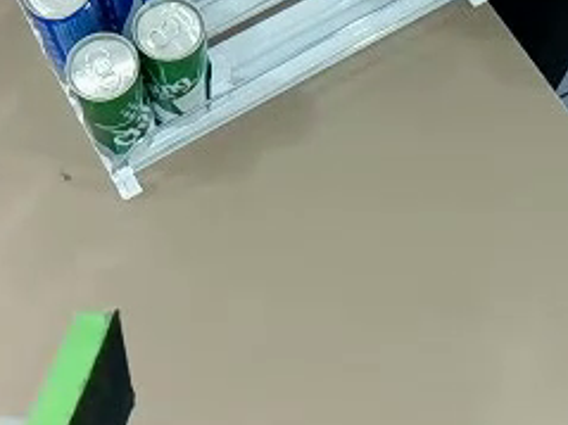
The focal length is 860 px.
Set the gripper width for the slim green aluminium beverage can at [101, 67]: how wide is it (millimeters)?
I'd say 46 mm.

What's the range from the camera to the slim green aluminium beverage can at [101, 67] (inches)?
Around 22.7 in.

